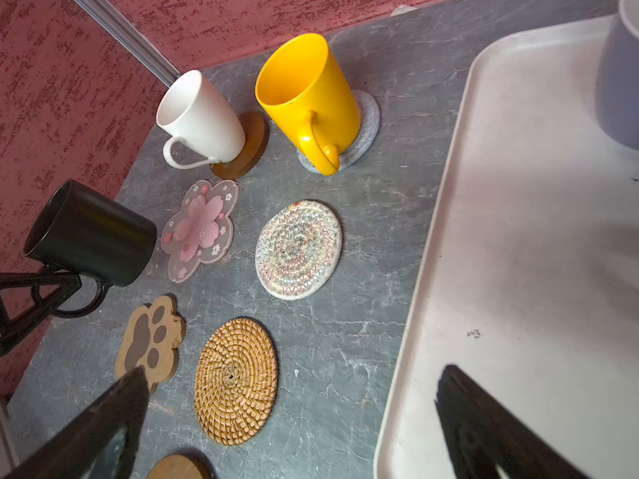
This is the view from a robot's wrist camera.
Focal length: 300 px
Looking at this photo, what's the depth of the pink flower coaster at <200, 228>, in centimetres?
43.0 centimetres
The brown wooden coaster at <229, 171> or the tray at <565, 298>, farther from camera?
The brown wooden coaster
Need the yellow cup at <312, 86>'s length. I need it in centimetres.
11.8 centimetres
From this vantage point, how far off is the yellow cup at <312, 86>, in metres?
0.258 metres
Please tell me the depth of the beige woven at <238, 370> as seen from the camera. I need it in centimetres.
30.2 centimetres
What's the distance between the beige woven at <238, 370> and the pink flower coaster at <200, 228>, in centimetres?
19.8 centimetres
